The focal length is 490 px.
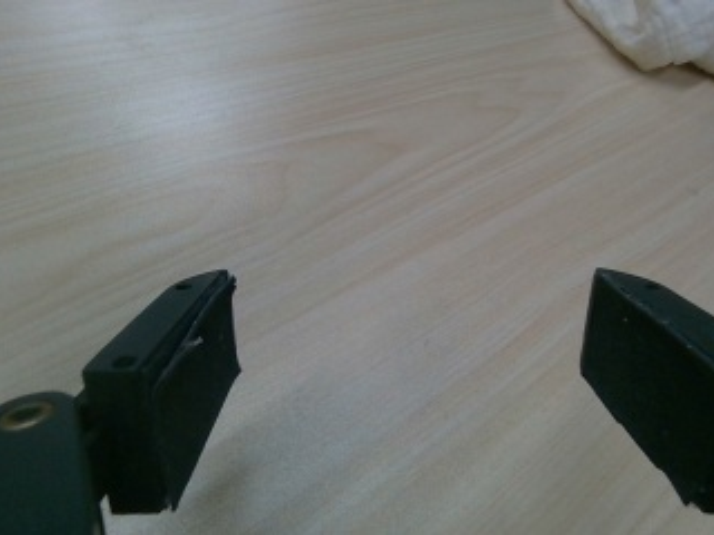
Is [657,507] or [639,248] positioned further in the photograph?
[639,248]

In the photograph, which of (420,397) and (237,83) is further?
(237,83)

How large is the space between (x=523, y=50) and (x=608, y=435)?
0.244m

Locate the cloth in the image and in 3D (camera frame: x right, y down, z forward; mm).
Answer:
(686, 32), at (203, -145, 294)

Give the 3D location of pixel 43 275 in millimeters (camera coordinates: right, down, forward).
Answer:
(-98, 2, 151)

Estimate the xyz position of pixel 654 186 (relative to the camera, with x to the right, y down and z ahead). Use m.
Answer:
(0.145, -0.040, 0.233)

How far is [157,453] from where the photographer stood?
0.066 m

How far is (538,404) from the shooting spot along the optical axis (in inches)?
5.99

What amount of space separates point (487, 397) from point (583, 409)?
32 mm

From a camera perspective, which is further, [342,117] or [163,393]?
[342,117]

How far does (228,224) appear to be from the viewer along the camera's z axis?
17.5cm

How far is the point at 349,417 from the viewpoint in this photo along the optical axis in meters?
0.140

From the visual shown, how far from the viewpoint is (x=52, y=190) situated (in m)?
0.172

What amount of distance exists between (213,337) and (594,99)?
10.77 inches

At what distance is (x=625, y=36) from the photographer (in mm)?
314

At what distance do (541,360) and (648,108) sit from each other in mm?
205

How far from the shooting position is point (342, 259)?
0.571 ft

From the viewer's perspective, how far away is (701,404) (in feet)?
0.220
